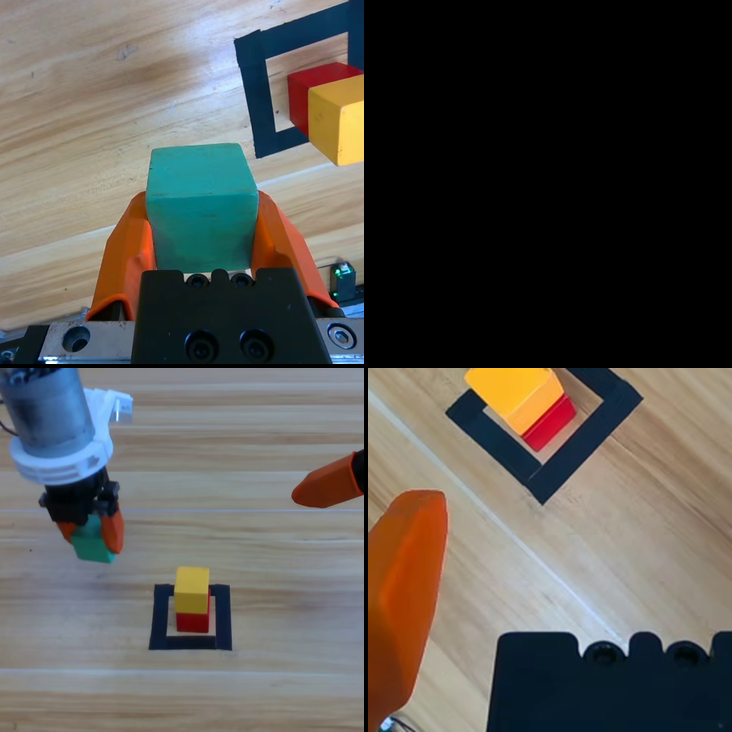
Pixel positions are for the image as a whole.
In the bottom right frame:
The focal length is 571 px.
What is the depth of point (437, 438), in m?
0.41
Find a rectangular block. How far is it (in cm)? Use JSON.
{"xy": [513, 380], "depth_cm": 32.6}
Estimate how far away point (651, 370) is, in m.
0.40
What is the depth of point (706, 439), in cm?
38.4
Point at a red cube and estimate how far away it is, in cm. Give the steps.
Pixel: (550, 422)
Opposite edges: (528, 444), (573, 403)
Size in pixels = sqrt((573 - 528)^2 + (444 - 403)^2) = 61 px
True size: about 4.1 cm
Distance from the camera = focal length * true size / size in pixels = 571 * 4.1 / 61 = 38.4 cm
